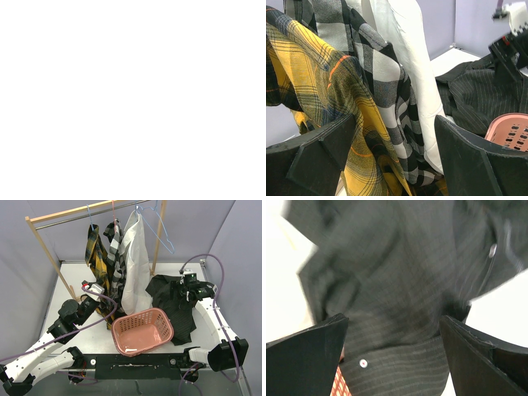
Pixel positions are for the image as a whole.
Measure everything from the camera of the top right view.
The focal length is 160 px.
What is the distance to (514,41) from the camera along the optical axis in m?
0.325

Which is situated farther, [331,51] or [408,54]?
[408,54]

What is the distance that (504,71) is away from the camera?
1.168 ft

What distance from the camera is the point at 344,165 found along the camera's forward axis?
0.401ft

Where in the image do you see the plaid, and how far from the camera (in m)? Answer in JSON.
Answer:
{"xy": [327, 94], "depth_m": 0.140}

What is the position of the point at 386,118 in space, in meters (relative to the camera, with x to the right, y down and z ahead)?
(-0.017, 0.026, 0.218)

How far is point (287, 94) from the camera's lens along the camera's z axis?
24.5cm

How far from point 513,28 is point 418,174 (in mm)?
360

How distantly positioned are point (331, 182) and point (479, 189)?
0.085 metres

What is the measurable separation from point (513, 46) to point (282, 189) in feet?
1.381

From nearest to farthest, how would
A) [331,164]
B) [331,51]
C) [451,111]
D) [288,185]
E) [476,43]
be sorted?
1. [288,185]
2. [331,164]
3. [331,51]
4. [451,111]
5. [476,43]

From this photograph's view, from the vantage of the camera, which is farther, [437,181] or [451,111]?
[451,111]

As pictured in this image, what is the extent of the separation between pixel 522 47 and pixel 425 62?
0.246 meters

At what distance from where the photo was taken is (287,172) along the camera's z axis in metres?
0.062

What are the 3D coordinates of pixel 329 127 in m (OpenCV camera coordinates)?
(-0.046, 0.018, 0.106)

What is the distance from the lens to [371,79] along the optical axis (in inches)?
7.95

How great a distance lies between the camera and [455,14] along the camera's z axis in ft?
2.806

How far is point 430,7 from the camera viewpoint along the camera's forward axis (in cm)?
75.1
